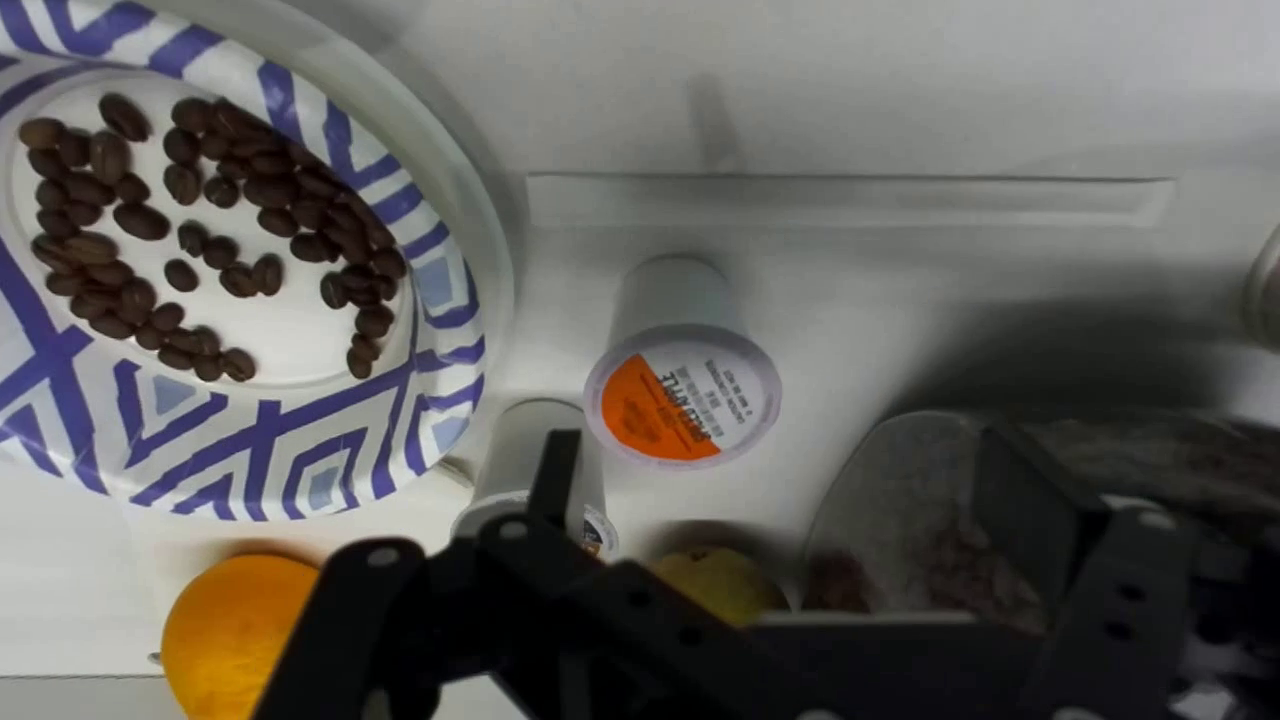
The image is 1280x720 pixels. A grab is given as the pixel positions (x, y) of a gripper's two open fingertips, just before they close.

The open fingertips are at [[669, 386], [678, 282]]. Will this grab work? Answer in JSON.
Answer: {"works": false, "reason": "too_narrow"}

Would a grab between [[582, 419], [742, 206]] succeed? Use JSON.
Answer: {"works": true}

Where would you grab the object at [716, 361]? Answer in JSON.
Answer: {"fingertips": [[554, 349], [804, 325]]}

